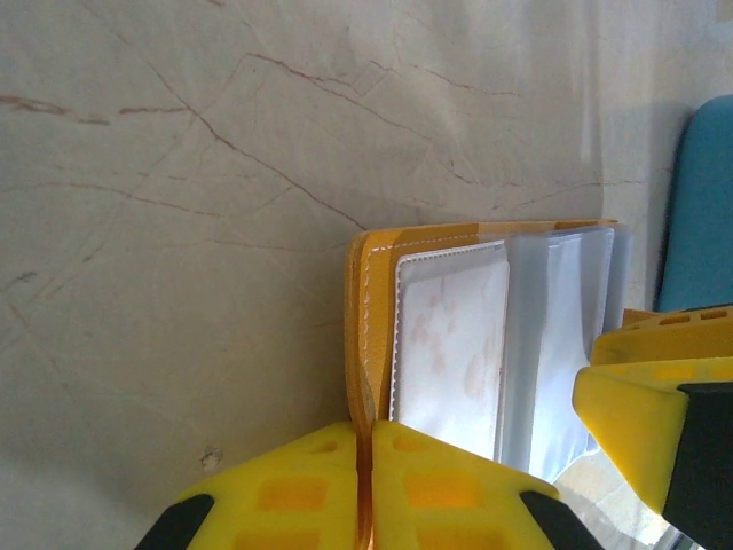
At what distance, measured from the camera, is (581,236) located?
0.531 ft

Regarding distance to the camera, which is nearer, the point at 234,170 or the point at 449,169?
the point at 234,170

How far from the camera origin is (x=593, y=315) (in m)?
0.18

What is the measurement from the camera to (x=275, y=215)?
8.4 centimetres

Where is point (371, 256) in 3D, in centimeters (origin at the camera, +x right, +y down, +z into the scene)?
(0.2, -0.4, 9.4)

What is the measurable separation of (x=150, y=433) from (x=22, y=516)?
0.062 ft

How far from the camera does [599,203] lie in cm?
18.5

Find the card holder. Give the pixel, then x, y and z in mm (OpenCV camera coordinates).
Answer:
(369, 298), at (2, 5, 95)

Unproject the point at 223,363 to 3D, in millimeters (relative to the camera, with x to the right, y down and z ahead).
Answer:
(-25, 16, 81)

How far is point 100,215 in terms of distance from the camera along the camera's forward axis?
0.211 ft

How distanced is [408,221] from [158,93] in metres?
0.06

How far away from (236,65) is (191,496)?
67mm

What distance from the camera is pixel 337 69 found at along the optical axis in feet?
0.29

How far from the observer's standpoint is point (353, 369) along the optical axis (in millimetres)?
92

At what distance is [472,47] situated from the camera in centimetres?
11.5

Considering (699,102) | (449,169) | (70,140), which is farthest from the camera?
(699,102)

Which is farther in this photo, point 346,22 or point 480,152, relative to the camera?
point 480,152

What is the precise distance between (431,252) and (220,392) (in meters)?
0.06
